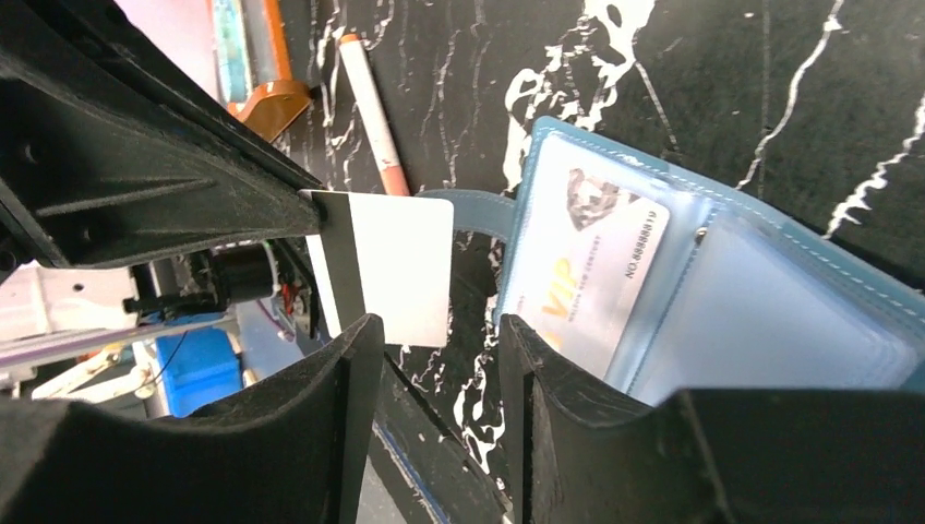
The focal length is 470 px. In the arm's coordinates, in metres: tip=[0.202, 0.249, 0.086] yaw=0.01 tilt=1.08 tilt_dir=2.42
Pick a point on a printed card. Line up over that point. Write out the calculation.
Printed card: pixel (583, 274)
Going straight down, the gripper lands at: (568, 289)
Offset right in the image ≈ 0.006 m
Offset up in the image ≈ 0.007 m
Image right, in the arm's axes = (cos(yaw), sin(yaw)) = (cos(0.01), sin(0.01)) = (1.000, 0.010)
Image up, in the arm's axes = (-sin(yaw), cos(yaw)) = (-0.010, 1.000)
Move = offset right × image right + offset up × image up = 0.006 × (1.000, 0.010) + 0.007 × (-0.010, 1.000) = (0.006, 0.007) m
New position = tip + move = (0.202, 0.249) + (0.006, 0.007) = (0.208, 0.256) m
Distance to move = √(0.006² + 0.007²) = 0.009 m
Lined up before the move (within 0.02 m)? 0.009 < 0.02, so yes
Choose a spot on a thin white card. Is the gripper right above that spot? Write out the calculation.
Thin white card: pixel (398, 268)
Going straight down, the gripper lands at: (568, 289)
Offset right in the image ≈ -0.035 m
Offset up in the image ≈ 0.010 m
Image right, in the arm's axes = (cos(yaw), sin(yaw)) = (cos(0.01), sin(0.01)) = (1.000, 0.010)
Image up, in the arm's axes = (-sin(yaw), cos(yaw)) = (-0.010, 1.000)
Move = offset right × image right + offset up × image up = -0.035 × (1.000, 0.010) + 0.010 × (-0.010, 1.000) = (-0.035, 0.010) m
New position = tip + move = (0.202, 0.249) + (-0.035, 0.010) = (0.167, 0.259) m
Distance to move = √((-0.035)² + 0.010²) = 0.036 m
Lined up (within 0.02 m)? 0.036 ≥ 0.02, so no
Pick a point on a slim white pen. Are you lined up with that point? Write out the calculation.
Slim white pen: pixel (372, 109)
Going straight down, the gripper lands at: (568, 289)
Offset right in the image ≈ -0.158 m
Offset up in the image ≈ 0.076 m
Image right, in the arm's axes = (cos(yaw), sin(yaw)) = (cos(0.01), sin(0.01)) = (1.000, 0.010)
Image up, in the arm's axes = (-sin(yaw), cos(yaw)) = (-0.010, 1.000)
Move = offset right × image right + offset up × image up = -0.158 × (1.000, 0.010) + 0.076 × (-0.010, 1.000) = (-0.159, 0.074) m
New position = tip + move = (0.202, 0.249) + (-0.159, 0.074) = (0.043, 0.323) m
Distance to move = √((-0.159)² + 0.074²) = 0.175 m
Lined up (within 0.02 m)? 0.175 ≥ 0.02, so no
